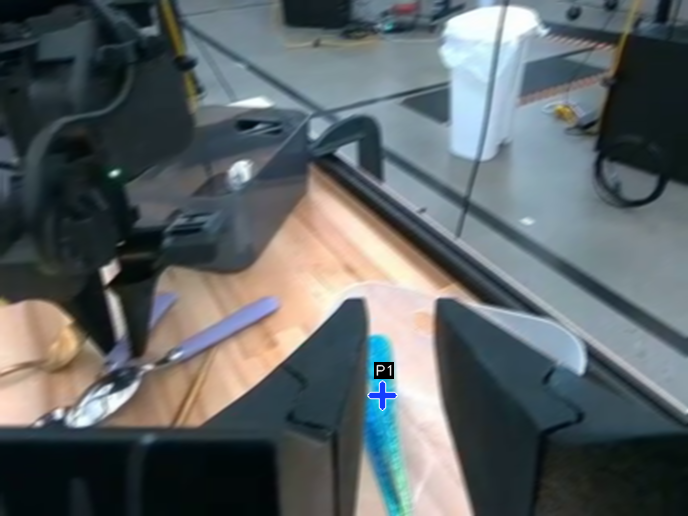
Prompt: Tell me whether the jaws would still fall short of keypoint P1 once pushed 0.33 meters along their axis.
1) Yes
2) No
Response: 2)

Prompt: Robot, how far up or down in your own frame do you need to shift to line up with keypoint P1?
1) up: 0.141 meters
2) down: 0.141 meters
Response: 2)

